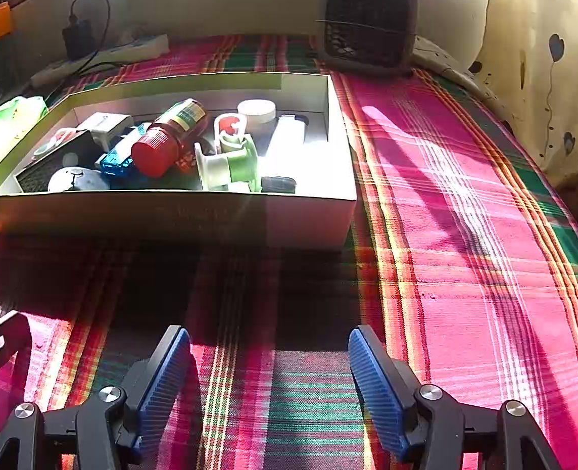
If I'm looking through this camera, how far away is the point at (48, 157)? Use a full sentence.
From the lens, the point at (48, 157) is about 6.4 inches away.
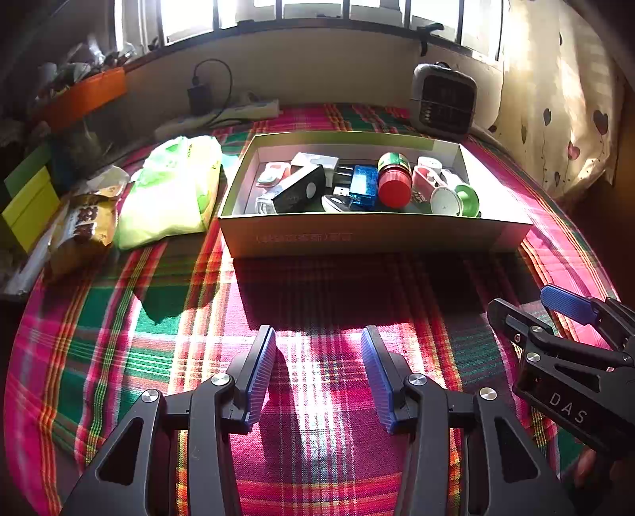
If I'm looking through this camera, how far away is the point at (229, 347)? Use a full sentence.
From the lens, the point at (229, 347) is about 4.9 inches away.
